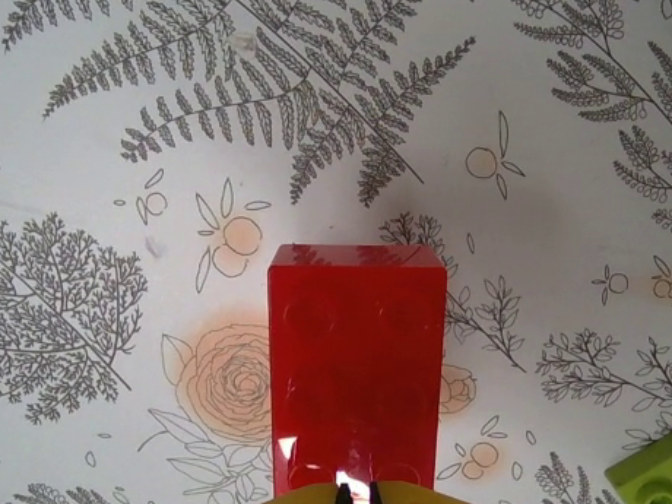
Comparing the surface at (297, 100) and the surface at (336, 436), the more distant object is the surface at (297, 100).
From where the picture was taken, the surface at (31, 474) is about 17.5 cm away.
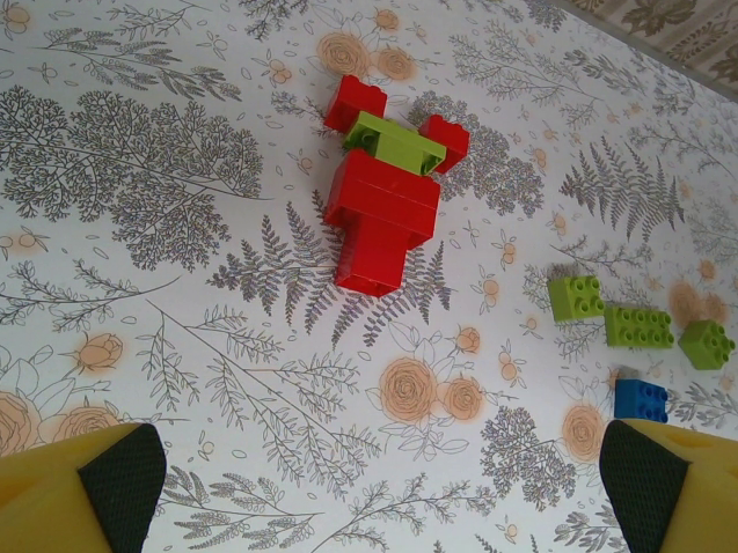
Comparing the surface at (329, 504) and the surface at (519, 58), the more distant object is the surface at (519, 58).
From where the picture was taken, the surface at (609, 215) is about 39.4 cm away.
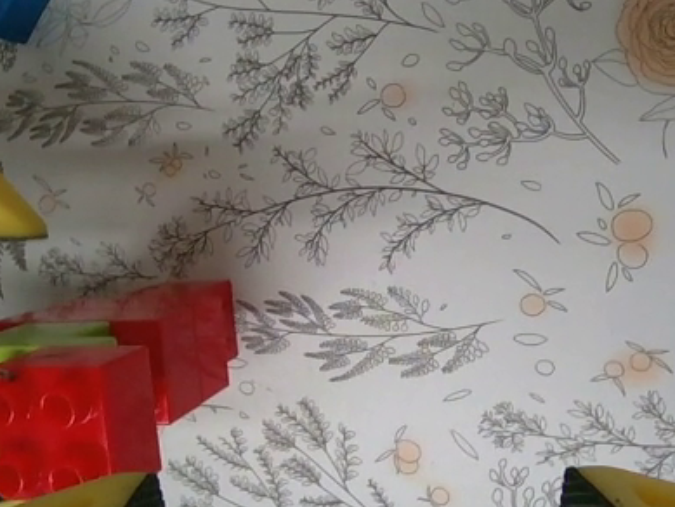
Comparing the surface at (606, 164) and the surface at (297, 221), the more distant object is the surface at (297, 221).
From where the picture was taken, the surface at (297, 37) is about 25.4 cm away.
